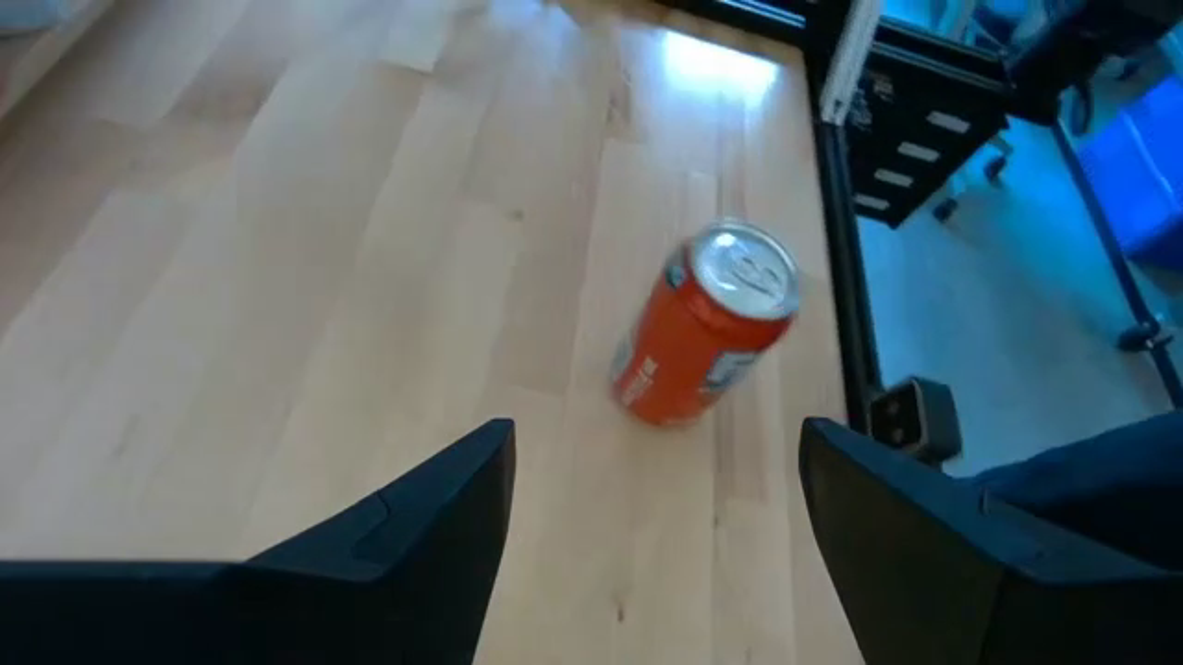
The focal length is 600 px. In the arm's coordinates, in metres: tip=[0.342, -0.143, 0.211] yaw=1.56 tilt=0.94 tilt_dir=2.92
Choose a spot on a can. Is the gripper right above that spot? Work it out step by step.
Can: pixel (725, 296)
Going straight down, the gripper lands at: (496, 610)
Gap right in the image: about 0.074 m
Gap up in the image: about 0.112 m
Image right, in the arm's axes = (cos(yaw), sin(yaw)) = (cos(1.56), sin(1.56)) = (0.011, 1.000)
Image up, in the arm's axes = (-sin(yaw), cos(yaw)) = (-1.000, 0.011)
Move = gap right * image right + gap up * image up = 0.074 * (0.011, 1.000) + 0.112 * (-1.000, 0.011) = (-0.111, 0.075) m
Goal = tip + move = (0.342, -0.143) + (-0.111, 0.075) = (0.231, -0.068) m
Distance to move = sqrt((-0.111)^2 + 0.075^2) = 0.134 m
Lined up (within 0.02 m)? 0.134 >= 0.02, so no
